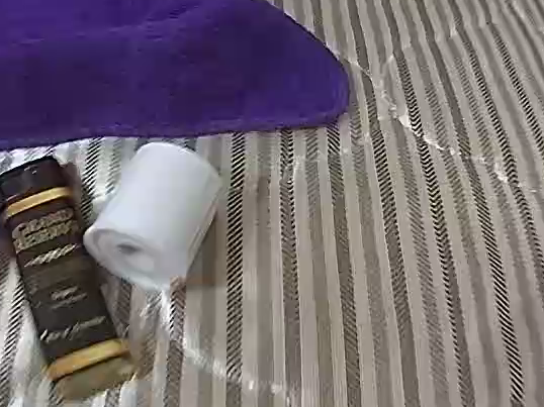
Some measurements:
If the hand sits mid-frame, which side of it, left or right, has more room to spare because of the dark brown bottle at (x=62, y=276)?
right
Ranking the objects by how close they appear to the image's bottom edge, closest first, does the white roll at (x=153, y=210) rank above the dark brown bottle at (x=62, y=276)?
no
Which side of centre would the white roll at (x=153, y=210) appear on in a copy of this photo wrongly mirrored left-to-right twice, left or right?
left
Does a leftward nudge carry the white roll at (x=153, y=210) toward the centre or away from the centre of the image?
away from the centre
